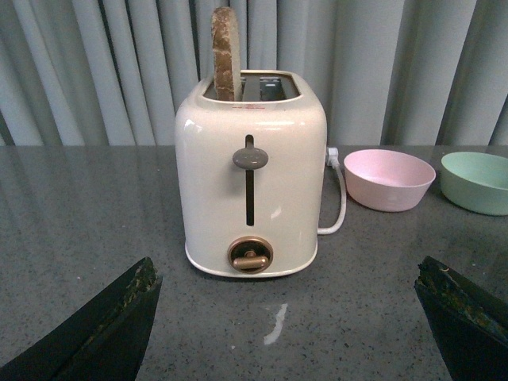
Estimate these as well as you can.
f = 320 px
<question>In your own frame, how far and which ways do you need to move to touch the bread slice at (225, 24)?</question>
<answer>0.034 m to the left, 0.061 m up, 0.237 m forward</answer>
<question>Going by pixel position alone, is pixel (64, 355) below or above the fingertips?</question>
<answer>below</answer>
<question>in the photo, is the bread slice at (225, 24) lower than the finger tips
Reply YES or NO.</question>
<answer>NO</answer>
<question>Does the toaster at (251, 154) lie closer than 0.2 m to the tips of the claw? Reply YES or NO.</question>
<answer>YES</answer>
